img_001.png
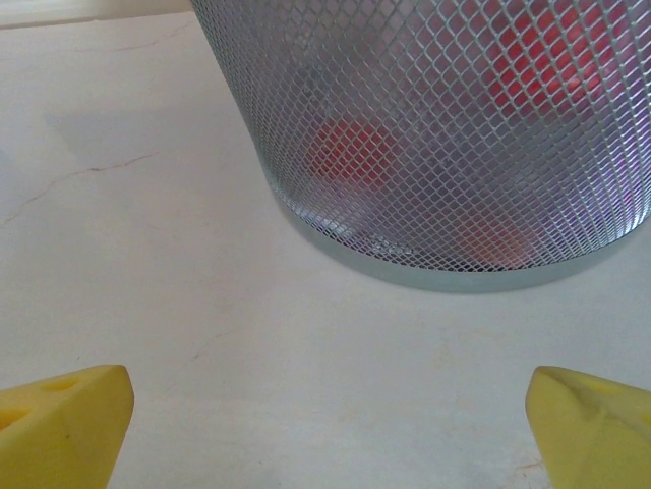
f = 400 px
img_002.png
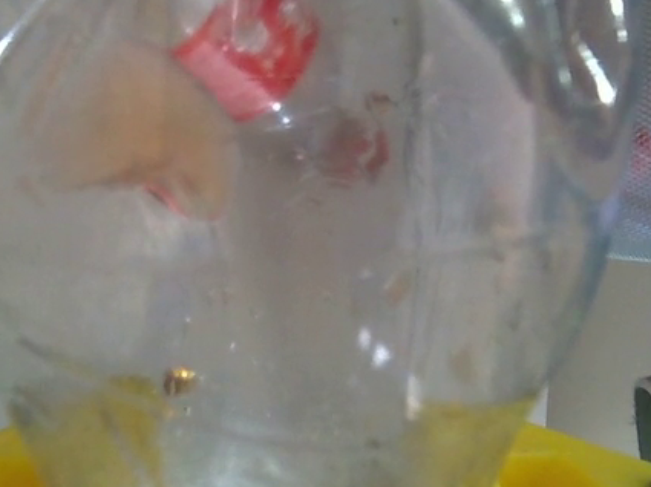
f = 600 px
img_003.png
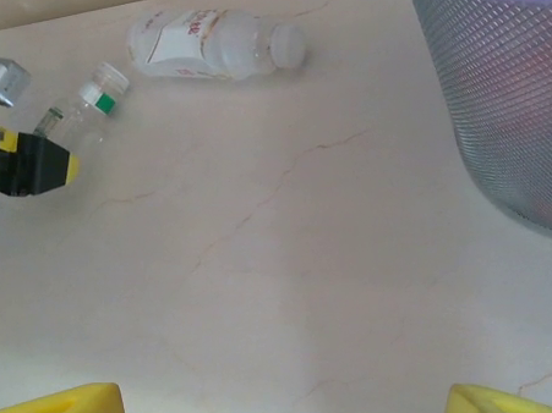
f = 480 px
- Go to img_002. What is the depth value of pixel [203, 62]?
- 17.6 cm
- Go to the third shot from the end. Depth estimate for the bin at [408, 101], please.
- 10.1 cm
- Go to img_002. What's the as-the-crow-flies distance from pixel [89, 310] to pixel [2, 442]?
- 8.9 cm
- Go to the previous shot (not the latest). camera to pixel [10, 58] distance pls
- 19.6 cm
